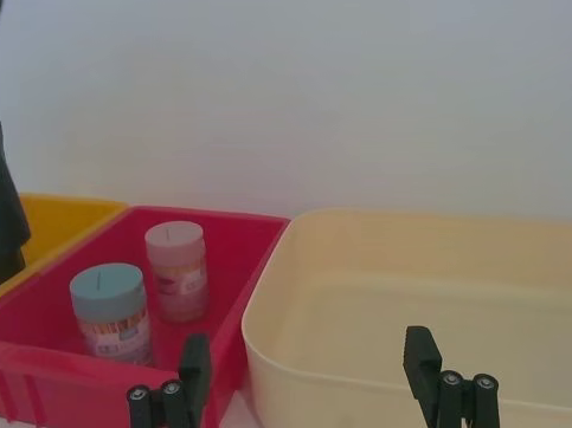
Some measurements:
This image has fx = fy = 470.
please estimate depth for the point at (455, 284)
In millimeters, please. 448 millimeters.
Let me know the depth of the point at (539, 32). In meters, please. 0.383 meters.
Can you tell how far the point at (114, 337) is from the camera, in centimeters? 30.5 centimeters.
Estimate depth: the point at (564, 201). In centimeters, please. 43.6 centimeters.
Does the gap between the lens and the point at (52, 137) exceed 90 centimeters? Nope.
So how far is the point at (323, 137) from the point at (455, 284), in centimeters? 19.3 centimeters.
